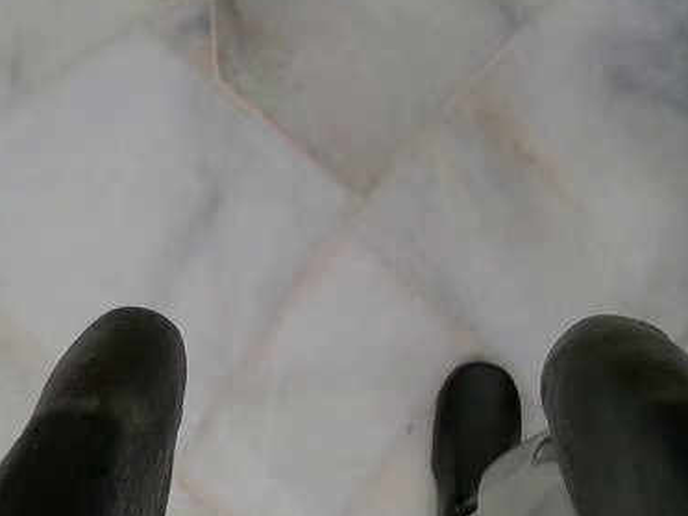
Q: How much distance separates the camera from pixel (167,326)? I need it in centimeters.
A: The camera is 10.2cm from pixel (167,326).
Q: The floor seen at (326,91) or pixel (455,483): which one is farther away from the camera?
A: Probably the floor seen at (326,91).
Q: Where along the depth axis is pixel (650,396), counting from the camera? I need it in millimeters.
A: About 80mm from the camera.
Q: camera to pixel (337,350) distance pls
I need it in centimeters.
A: I'd estimate 64.6cm.
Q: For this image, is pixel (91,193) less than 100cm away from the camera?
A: Yes
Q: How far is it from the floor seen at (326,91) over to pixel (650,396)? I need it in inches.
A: roughly 24.3in
